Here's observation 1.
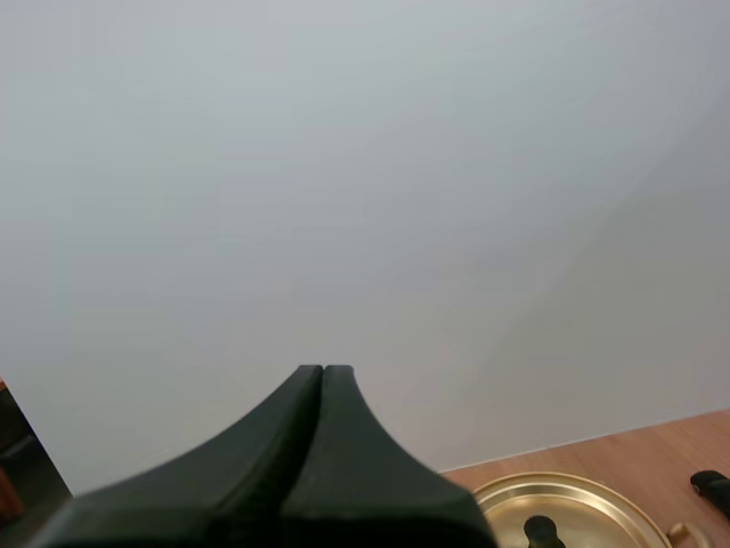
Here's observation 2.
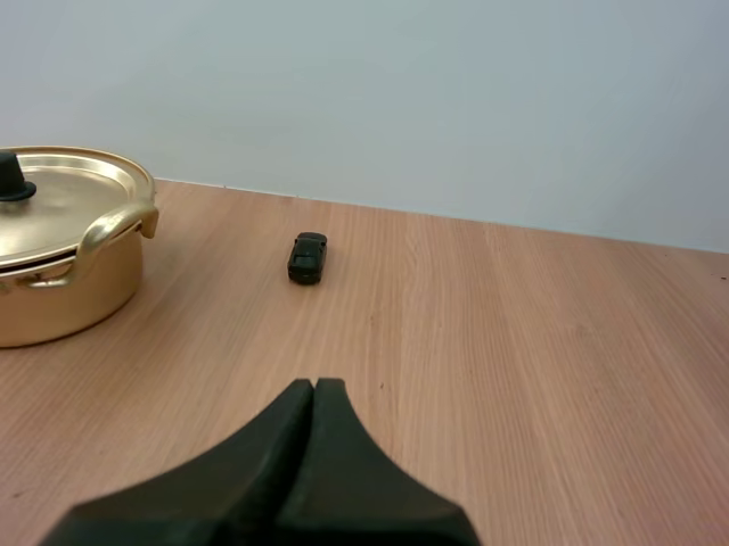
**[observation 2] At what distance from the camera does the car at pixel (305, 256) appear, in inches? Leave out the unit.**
14.1

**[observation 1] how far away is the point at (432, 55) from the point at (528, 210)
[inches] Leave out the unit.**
7.1

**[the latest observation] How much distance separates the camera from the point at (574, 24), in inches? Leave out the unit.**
14.7

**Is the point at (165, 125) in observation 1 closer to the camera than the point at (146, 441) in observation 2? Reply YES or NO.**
NO.

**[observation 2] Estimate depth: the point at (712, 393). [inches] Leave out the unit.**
12.1

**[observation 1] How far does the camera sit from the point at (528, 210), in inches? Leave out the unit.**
18.0

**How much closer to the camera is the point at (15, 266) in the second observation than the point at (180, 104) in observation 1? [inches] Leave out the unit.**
7.1

